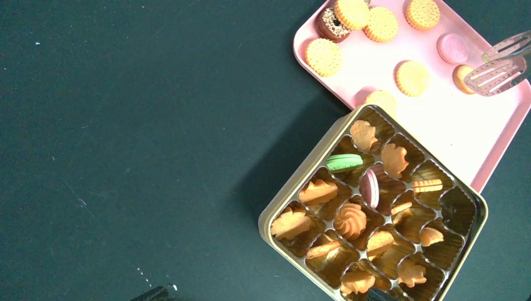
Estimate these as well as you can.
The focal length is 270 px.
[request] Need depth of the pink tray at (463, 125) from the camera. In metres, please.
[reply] 0.362 m
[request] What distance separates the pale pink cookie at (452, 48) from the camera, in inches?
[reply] 14.6 in
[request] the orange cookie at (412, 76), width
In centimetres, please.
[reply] 4.6 cm
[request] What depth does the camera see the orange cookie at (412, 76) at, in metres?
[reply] 0.351 m
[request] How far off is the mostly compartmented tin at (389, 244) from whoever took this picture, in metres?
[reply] 0.285 m
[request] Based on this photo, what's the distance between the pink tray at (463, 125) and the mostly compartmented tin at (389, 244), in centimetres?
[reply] 20.5 cm
